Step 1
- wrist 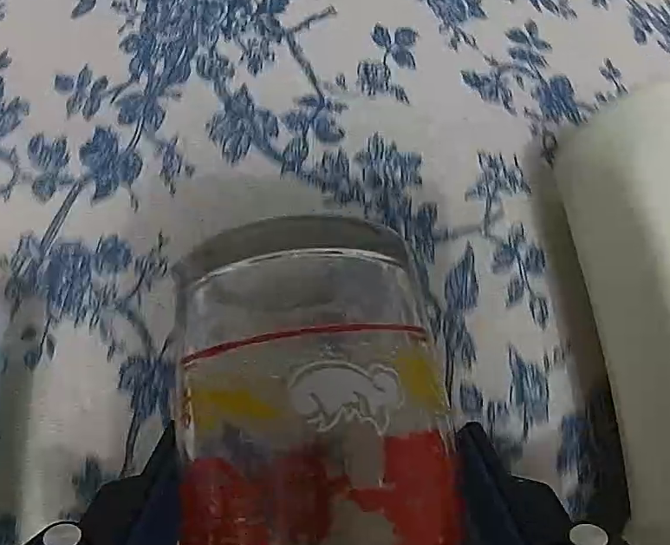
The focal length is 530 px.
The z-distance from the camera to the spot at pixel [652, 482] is 4 inches.
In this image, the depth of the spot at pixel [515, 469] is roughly 5 inches.
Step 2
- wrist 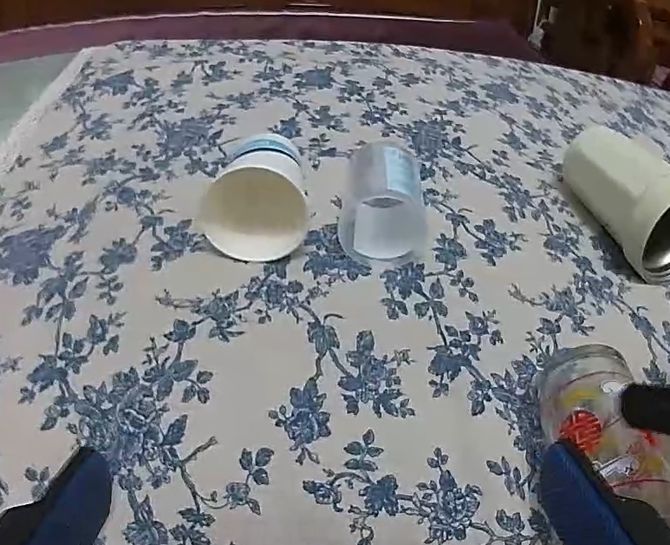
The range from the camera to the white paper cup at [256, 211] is 13 inches.
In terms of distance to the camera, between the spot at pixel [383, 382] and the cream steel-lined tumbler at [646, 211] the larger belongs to the cream steel-lined tumbler at [646, 211].
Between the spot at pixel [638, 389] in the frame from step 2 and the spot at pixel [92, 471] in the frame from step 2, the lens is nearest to the spot at pixel [92, 471] in the frame from step 2.
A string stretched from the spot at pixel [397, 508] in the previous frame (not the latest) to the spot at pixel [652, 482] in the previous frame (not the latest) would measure 3 inches.
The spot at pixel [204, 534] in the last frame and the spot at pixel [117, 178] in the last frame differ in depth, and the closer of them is the spot at pixel [204, 534] in the last frame.
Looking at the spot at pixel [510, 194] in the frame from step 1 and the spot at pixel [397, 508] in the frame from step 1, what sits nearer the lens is the spot at pixel [397, 508] in the frame from step 1.
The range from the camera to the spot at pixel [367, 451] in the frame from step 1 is 3 inches.
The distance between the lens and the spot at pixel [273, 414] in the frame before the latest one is 3 inches.
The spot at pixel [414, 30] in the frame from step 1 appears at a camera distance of 7 inches.
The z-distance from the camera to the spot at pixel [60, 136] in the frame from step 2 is 19 inches.
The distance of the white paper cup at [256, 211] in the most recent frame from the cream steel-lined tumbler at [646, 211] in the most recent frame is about 11 inches.
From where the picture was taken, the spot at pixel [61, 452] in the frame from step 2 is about 9 inches away.
